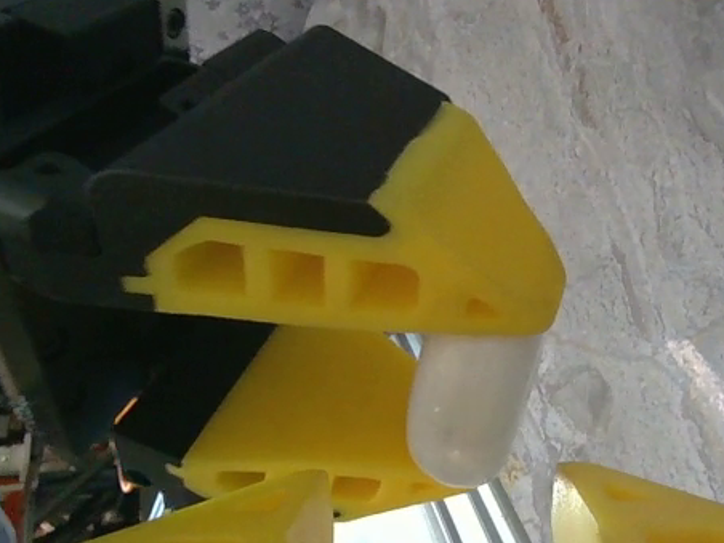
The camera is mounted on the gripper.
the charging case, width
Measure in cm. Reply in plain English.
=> The width across the charging case works out to 2 centimeters.
